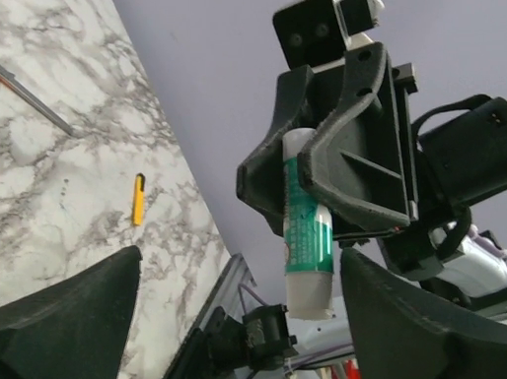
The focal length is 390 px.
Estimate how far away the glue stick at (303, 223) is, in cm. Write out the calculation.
Real span ≈ 1.8 cm
Edge pixels: (284, 224), (331, 223)
Span in pixels = √((331 − 284)² + (224 − 223)²) = 47 px
Distance from the camera = focal length × real span / span in pixels = 390 × 1.8 / 47 = 14.9 cm
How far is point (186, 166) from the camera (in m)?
0.814
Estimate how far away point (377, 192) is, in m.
0.184
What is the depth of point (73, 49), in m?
0.565
